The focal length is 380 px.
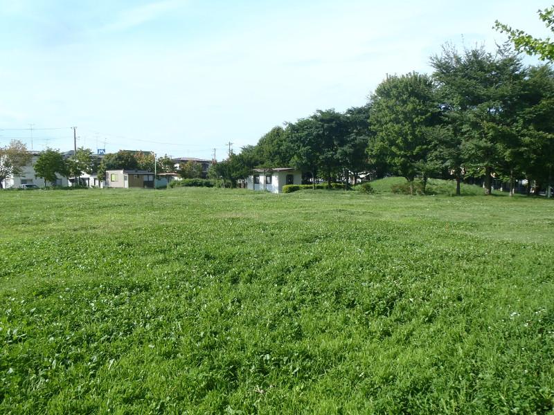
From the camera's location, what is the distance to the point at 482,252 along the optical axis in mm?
8875

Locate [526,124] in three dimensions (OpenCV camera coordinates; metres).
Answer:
(20.32, -6.74, 30.84)

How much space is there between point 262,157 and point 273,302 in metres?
55.6

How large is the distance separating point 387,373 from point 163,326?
2928 millimetres

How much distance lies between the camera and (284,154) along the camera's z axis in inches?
2179

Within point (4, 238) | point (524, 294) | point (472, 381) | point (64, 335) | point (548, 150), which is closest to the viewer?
point (472, 381)

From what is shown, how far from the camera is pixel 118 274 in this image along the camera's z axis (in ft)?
23.3

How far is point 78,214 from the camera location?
17188 millimetres

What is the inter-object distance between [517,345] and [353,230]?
7701 mm

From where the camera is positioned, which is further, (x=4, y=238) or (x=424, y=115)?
(x=424, y=115)

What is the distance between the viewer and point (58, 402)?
11.6 ft

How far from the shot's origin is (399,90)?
1587 inches

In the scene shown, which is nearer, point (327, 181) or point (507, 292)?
point (507, 292)

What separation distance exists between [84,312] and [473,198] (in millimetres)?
33866

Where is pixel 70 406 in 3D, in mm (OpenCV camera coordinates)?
(-1918, 1847, 3516)

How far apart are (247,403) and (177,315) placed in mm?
2232

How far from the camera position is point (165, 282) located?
677 centimetres

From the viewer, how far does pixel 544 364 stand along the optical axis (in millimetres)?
3881

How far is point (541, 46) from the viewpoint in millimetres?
7918

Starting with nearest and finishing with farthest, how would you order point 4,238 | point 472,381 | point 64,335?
point 472,381
point 64,335
point 4,238

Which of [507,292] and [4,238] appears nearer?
[507,292]

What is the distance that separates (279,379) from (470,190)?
4187cm

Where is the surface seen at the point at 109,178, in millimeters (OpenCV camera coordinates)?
(-30952, -5447, 70125)
